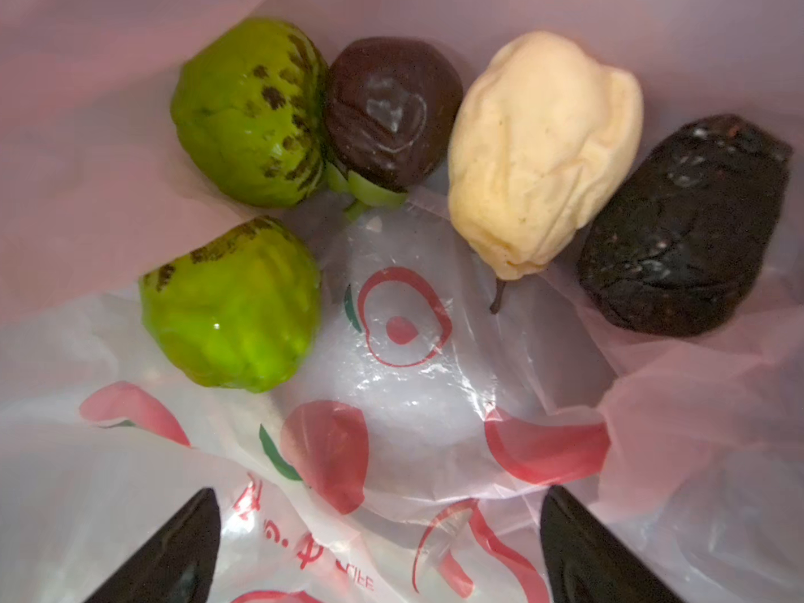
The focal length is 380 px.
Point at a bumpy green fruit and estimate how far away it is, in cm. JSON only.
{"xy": [232, 301], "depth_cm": 13.9}
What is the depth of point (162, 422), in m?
0.220
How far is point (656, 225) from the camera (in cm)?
12.7
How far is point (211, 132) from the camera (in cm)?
14.9
